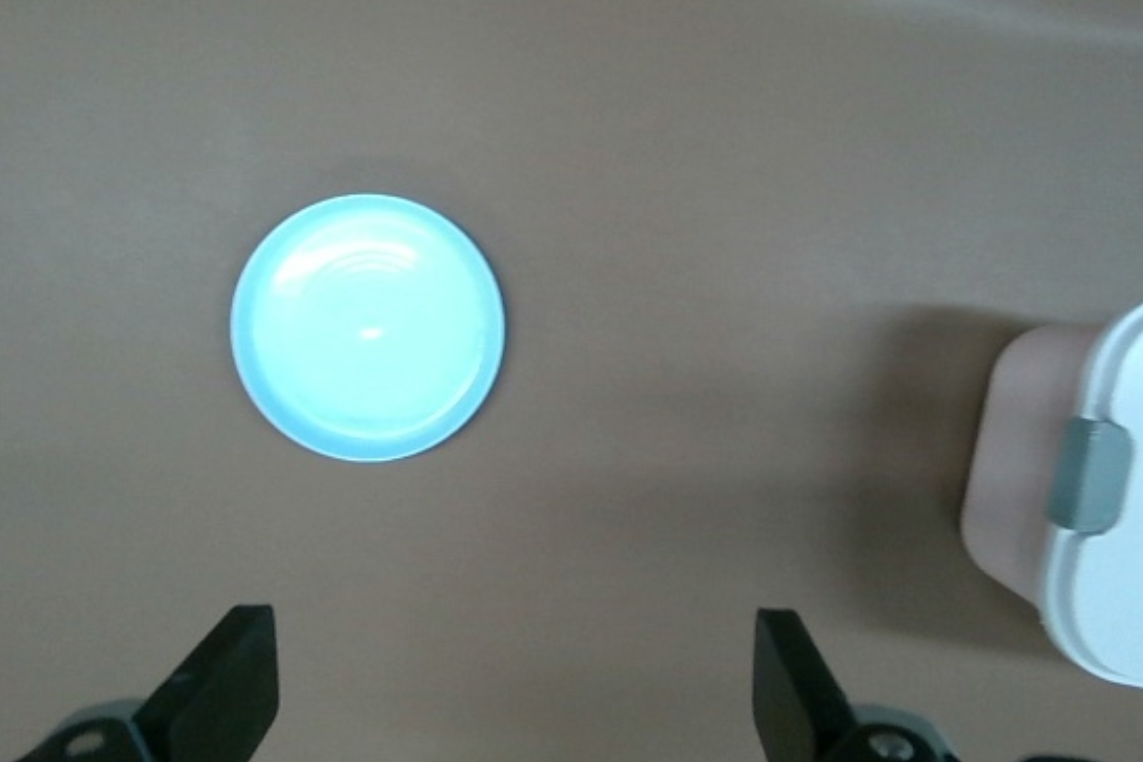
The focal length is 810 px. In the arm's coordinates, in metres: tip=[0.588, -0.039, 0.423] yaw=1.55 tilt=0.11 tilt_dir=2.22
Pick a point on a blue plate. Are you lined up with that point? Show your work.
Blue plate: pixel (365, 327)
Spot straight below the gripper: (500, 425)
Offset right in the image ≈ -0.094 m
Offset up in the image ≈ 0.073 m
Image right, in the arm's axes = (cos(yaw), sin(yaw)) = (cos(1.55), sin(1.55)) = (0.021, 1.000)
Image up, in the arm's axes = (-sin(yaw), cos(yaw)) = (-1.000, 0.021)
Move = offset right × image right + offset up × image up = -0.094 × (0.021, 1.000) + 0.073 × (-1.000, 0.021) = (-0.075, -0.092) m
Goal = tip + move = (0.588, -0.039) + (-0.075, -0.092) = (0.513, -0.131) m
Length of the move = √((-0.075)² + (-0.092)²) = 0.119 m
Lined up (within 0.02 m)? 0.119 ≥ 0.02, so no
